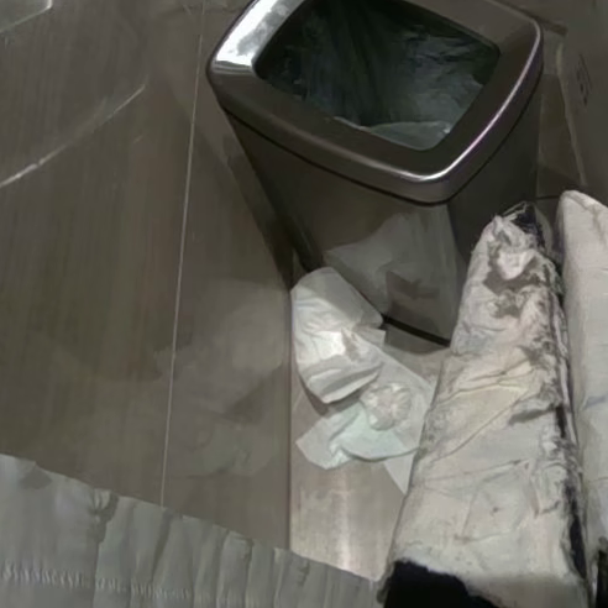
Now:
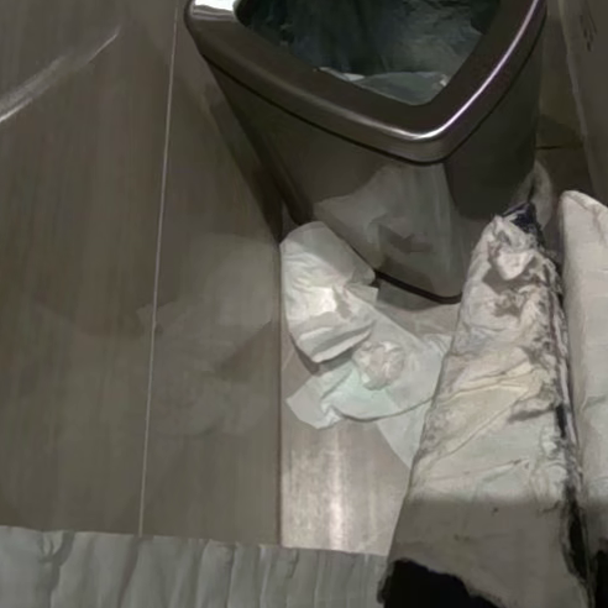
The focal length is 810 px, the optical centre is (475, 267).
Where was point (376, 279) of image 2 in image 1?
[383, 323]
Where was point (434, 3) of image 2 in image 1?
[438, 58]
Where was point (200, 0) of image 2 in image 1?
[221, 56]
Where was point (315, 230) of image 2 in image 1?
[325, 276]
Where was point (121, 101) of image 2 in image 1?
[149, 145]
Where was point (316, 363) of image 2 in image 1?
[326, 405]
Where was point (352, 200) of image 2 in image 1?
[361, 248]
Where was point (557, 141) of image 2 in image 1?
[557, 191]
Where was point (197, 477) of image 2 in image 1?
[211, 504]
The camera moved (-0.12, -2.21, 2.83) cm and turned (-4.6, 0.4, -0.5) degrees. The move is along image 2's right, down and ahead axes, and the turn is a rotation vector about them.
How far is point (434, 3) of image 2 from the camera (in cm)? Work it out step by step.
Same point in image 1: (438, 58)
Lens distortion: small
Corrected for the turn = (438, 58) rotated by (4.6, -0.4, 0.5) degrees = (434, -13)
Shift in y = -13 - 3 = -16 px
Pixels from centre = -13 - 267 = -280 px
Depth = (focal length * move down - pixels from centre * move ahead) / shift = (810 * (-2.21) - (-280) * 2.83) / (-16) = (-1790.1 - (-792.4)) / (-16) = -997.7 / (-16) = 62.4 cm
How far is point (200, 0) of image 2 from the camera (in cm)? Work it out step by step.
Same point in image 1: (221, 56)
Lens distortion: small
Corrected for the turn = (221, 56) rotated by (4.6, -0.4, 0.5) degrees = (211, -18)
Shift in y = -18 - 0 = -18 px
Pixels from centre = -18 - 267 = -285 px
Depth = (focal length * move down - pixels from centre * move ahead) / shift = (810 * (-2.21) - (-285) * 2.83) / (-18) = (-1790.1 - (-806.55)) / (-18) = -983.55 / (-18) = 54.6 cm
